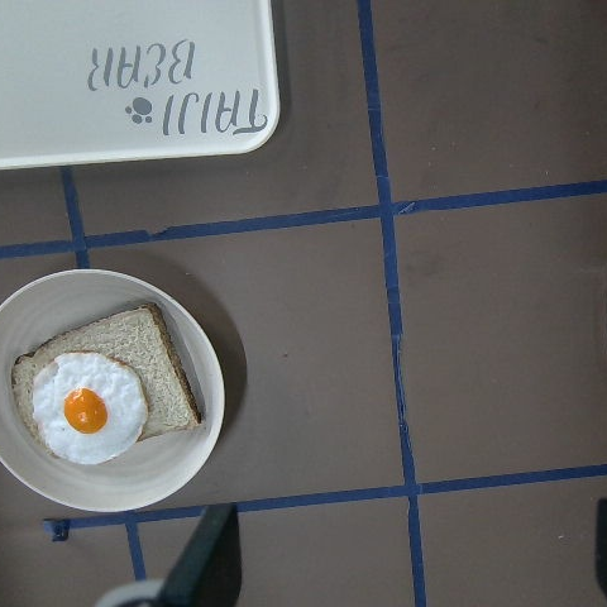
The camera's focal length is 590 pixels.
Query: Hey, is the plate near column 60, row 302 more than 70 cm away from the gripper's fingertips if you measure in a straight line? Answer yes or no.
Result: no
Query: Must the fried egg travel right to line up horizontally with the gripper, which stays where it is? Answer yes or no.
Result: yes
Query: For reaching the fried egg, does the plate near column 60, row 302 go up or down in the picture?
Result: down
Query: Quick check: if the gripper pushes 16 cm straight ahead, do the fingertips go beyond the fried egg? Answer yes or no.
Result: no
